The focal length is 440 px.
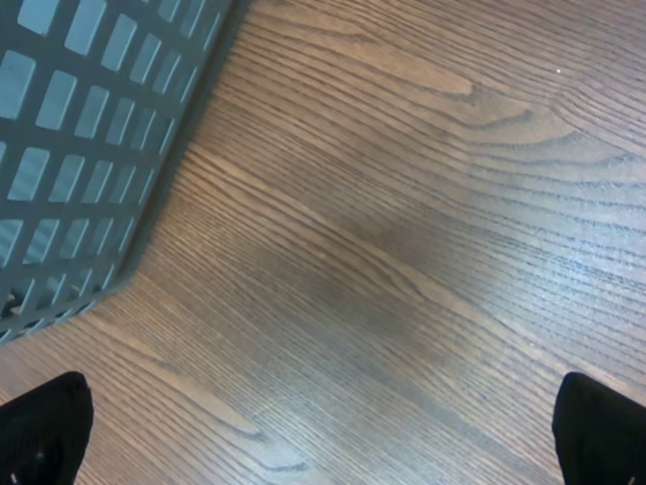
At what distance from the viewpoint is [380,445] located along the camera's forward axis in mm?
302

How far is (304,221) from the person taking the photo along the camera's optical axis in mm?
312

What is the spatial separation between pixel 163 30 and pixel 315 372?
0.236 m

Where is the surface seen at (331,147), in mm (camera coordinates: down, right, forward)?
(-66, 6, 307)

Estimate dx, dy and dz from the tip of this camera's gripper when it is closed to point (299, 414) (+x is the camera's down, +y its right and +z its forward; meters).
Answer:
(0.091, -0.015, 0.222)

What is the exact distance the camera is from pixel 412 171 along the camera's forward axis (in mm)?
293

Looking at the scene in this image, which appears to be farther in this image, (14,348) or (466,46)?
(14,348)

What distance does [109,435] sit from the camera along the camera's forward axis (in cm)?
35.9

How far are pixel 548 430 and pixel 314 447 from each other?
0.846ft

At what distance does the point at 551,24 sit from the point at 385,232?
16.4 centimetres

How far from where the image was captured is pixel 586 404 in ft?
0.259

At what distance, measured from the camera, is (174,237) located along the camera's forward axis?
33.9cm

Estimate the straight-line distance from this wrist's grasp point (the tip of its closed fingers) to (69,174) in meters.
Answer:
0.192

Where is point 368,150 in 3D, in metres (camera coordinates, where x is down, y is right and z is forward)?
(-0.063, 0.031, 0.301)

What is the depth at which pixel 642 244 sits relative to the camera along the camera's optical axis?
0.856ft

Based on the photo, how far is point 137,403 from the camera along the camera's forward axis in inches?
13.82

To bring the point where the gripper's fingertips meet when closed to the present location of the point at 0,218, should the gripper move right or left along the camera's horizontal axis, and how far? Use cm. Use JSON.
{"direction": "left", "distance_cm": 14.0}

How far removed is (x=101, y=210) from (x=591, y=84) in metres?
0.306

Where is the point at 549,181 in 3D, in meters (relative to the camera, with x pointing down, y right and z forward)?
(-0.038, 0.141, 0.273)

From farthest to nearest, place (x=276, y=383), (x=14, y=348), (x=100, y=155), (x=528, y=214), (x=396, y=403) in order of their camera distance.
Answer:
(x=14, y=348), (x=276, y=383), (x=396, y=403), (x=528, y=214), (x=100, y=155)

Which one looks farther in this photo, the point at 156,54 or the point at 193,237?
the point at 193,237

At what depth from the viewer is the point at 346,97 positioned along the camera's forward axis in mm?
304

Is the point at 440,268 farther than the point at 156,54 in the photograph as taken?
Yes

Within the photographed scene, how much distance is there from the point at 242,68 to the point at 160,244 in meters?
0.149

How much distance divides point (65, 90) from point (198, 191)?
0.467ft

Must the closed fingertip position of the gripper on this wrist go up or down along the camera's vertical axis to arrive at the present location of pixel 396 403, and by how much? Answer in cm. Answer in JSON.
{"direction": "down", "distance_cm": 7.6}

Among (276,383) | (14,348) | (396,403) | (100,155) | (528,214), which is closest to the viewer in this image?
(100,155)
